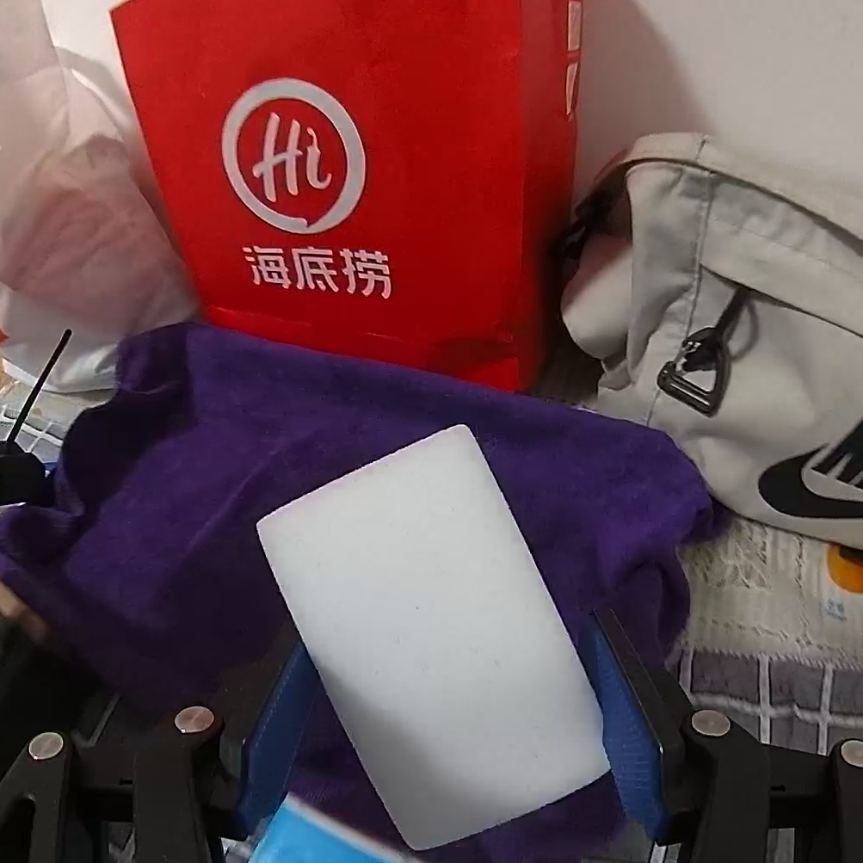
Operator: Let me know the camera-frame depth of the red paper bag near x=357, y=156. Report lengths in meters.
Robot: 0.203 meters or so.
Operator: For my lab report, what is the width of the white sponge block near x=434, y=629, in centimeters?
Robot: The white sponge block near x=434, y=629: about 4.8 centimeters.
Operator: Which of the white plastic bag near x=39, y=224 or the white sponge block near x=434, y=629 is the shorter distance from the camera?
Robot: The white sponge block is closer to the camera.
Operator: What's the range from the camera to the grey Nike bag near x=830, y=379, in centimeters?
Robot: Estimated at 18.6 centimeters.
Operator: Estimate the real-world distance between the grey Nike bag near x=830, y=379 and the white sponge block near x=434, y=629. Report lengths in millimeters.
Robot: I get 203 millimeters.
